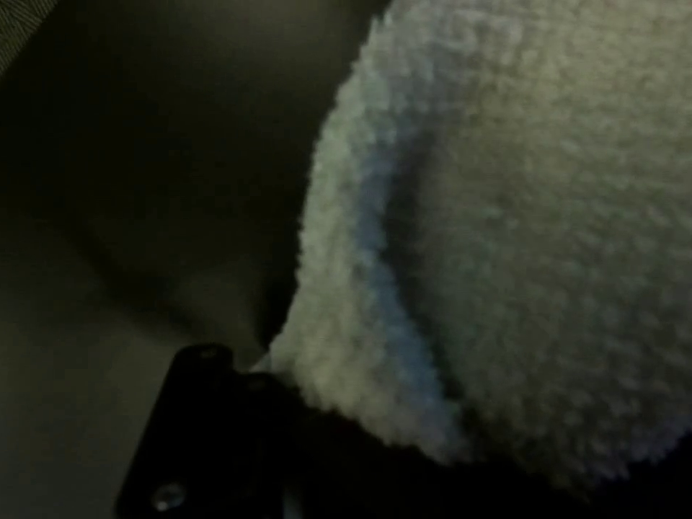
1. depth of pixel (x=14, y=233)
0.155 meters.
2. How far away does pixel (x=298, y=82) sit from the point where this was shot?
0.131 meters.
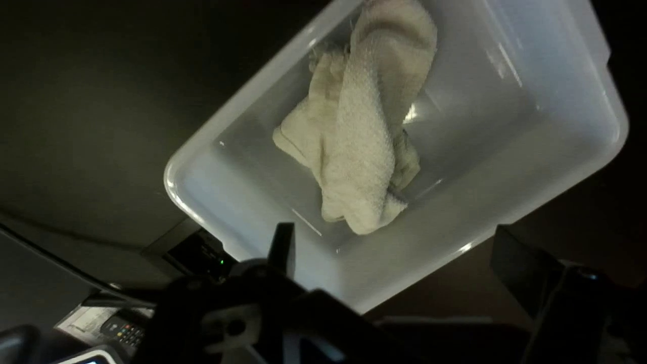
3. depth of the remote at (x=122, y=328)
0.572 meters.
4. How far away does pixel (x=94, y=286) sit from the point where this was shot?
0.518 meters.
